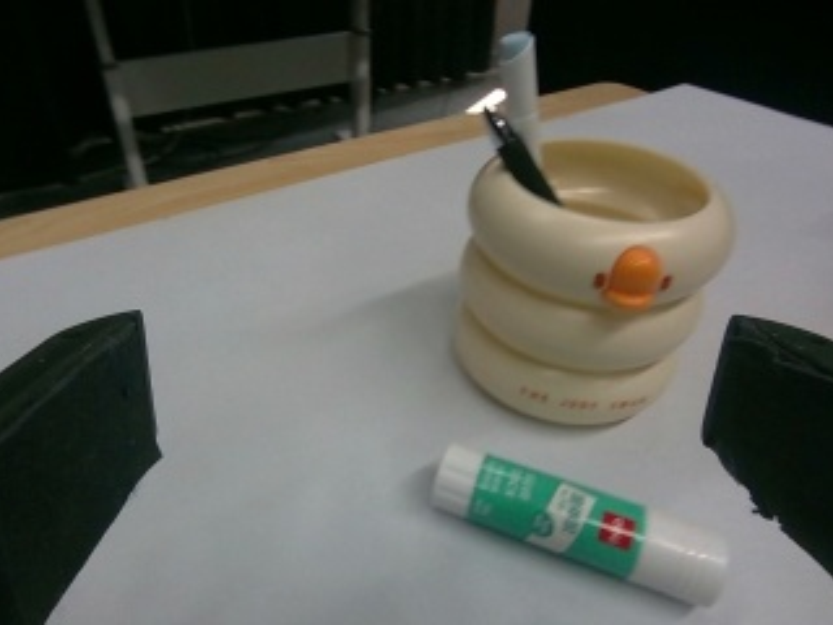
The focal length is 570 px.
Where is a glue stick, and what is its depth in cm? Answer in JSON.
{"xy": [584, 524], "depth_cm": 19.0}
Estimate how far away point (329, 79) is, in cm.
181.8
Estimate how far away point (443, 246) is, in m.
0.37
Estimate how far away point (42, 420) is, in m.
0.06
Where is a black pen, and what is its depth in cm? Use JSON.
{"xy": [514, 152], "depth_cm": 21.8}
